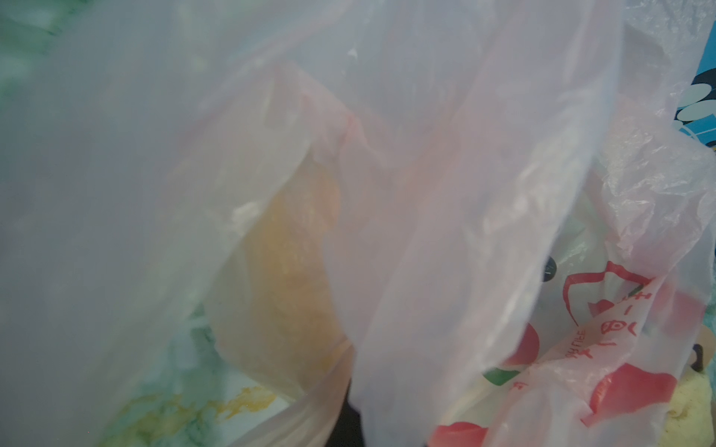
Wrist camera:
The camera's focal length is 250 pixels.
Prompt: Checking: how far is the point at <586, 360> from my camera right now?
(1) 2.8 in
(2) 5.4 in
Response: 2

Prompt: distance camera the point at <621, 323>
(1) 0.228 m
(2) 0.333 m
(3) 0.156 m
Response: 3

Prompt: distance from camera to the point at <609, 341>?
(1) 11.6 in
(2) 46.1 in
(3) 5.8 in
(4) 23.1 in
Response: 3

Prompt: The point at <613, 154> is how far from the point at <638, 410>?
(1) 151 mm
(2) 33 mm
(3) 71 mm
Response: 1

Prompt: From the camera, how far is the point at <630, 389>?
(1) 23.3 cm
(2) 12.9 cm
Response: 2

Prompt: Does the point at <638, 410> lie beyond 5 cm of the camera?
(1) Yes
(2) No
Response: 1

